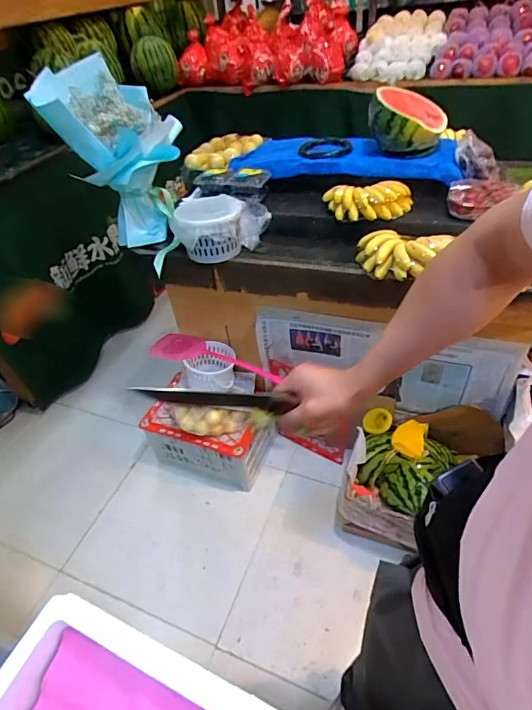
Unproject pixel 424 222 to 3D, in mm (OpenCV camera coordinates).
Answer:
(391, -327, 1030)

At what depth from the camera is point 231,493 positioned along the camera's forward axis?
5.155 ft

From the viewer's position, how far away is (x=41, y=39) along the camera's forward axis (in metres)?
2.16

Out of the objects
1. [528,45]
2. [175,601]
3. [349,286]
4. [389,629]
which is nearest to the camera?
[389,629]

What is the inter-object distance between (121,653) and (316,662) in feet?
3.44

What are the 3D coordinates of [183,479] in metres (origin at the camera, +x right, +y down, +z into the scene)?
(-0.323, 0.488, 1.636)

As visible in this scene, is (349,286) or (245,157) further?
(245,157)

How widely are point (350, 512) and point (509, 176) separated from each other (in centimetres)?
125.9

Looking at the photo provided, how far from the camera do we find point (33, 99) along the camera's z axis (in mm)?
1021

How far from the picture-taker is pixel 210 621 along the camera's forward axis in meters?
1.29

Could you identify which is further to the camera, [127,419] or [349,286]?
[127,419]

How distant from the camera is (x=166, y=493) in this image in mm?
1609

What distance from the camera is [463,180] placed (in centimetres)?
105.6

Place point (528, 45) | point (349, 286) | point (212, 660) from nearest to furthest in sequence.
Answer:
1. point (349, 286)
2. point (212, 660)
3. point (528, 45)

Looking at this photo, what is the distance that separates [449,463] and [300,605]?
2.101 feet

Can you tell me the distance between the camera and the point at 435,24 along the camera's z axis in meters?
2.15

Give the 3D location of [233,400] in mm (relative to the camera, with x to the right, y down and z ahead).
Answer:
(-42, 57, 529)

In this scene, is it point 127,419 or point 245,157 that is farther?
point 127,419

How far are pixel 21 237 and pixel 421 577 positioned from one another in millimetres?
1940

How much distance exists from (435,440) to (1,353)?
6.147ft

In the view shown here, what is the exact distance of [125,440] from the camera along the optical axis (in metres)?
1.89

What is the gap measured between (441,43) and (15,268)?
7.593 ft

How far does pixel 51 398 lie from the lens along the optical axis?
2136mm
